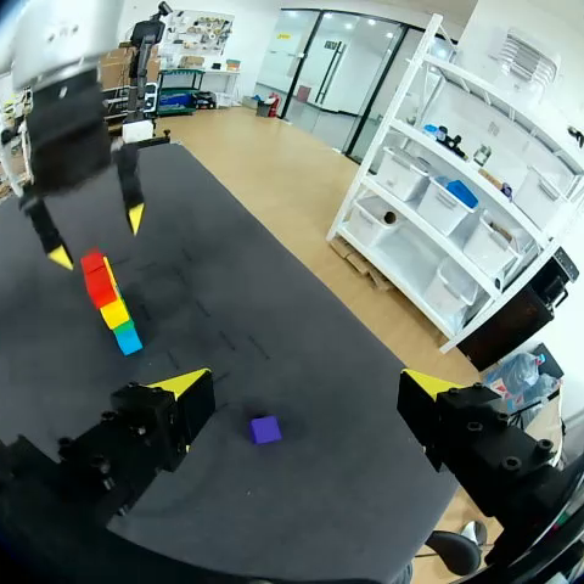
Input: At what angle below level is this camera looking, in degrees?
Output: 48
